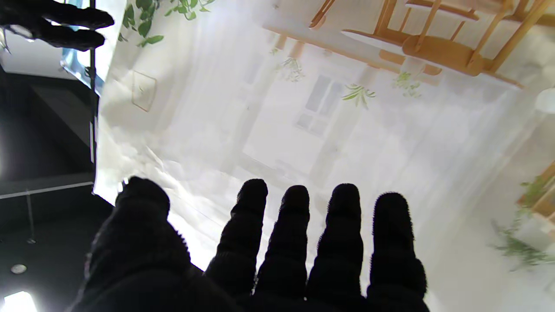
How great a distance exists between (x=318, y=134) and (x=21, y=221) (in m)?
3.66

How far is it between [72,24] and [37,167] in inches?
150.95

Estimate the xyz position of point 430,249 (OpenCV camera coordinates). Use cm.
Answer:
(40.3, 21.3, 60.1)

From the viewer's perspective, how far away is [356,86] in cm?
61.1

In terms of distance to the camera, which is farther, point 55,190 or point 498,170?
point 55,190

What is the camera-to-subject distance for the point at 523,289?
550 millimetres

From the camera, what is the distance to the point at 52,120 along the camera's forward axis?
3.55m

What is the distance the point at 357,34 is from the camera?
0.61 metres

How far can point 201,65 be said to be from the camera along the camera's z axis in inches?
30.96

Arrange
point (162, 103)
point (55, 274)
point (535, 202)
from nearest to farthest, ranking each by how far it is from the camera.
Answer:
point (535, 202)
point (162, 103)
point (55, 274)

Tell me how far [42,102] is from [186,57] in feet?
14.10

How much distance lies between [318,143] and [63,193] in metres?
3.67

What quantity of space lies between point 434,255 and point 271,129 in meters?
0.54

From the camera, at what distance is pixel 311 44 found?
654 mm

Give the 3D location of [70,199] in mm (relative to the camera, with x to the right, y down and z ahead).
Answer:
(-2630, 433, 3053)

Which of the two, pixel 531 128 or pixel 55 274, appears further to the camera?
pixel 55 274

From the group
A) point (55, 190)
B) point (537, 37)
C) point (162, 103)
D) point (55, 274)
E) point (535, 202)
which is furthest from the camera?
point (55, 190)

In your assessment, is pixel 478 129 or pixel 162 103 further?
pixel 162 103

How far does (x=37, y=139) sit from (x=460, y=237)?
464.1 centimetres

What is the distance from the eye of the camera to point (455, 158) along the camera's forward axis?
561 millimetres

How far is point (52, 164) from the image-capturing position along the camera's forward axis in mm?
3118

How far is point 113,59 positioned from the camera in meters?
0.89

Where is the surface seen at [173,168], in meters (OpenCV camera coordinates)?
(-0.357, 0.011, 0.852)
